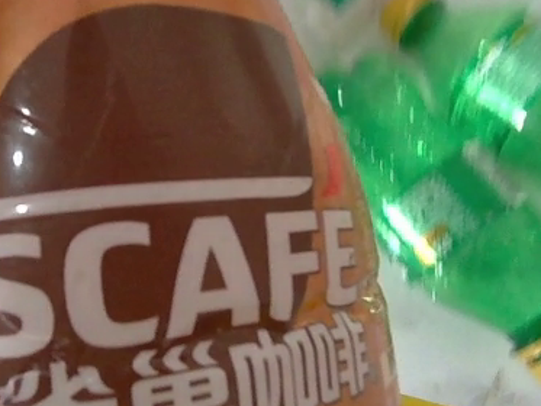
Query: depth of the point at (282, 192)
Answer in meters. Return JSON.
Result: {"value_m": 0.062}
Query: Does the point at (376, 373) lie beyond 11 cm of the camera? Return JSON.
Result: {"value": false}
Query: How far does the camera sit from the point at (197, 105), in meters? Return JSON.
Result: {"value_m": 0.058}
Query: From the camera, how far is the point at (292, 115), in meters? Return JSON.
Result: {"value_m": 0.065}
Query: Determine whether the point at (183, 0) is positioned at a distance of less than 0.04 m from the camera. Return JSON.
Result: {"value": false}
